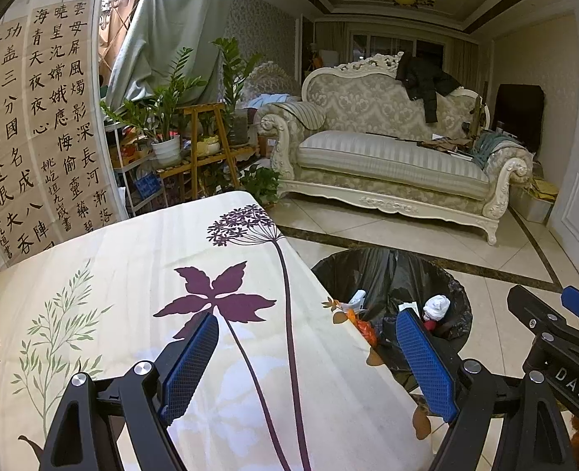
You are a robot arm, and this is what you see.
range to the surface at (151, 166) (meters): 1.3
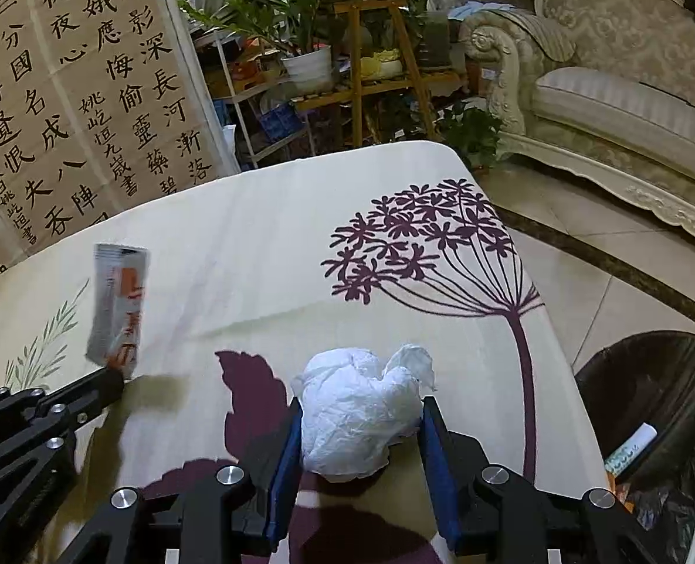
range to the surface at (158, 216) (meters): 0.3
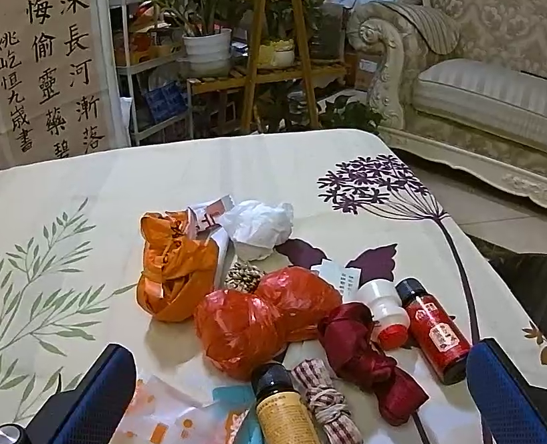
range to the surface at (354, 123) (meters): 1.5
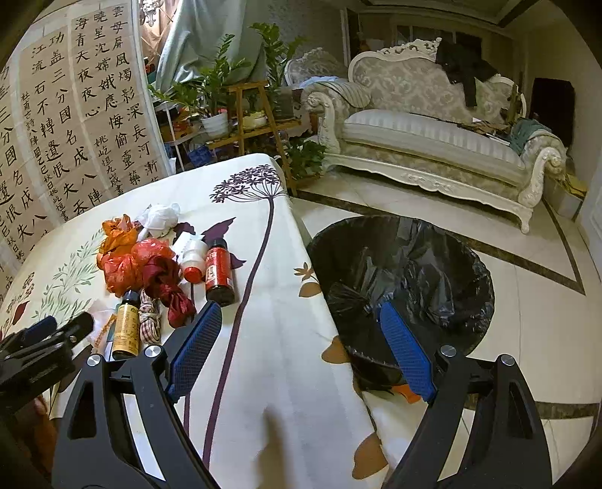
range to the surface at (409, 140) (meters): 1.2
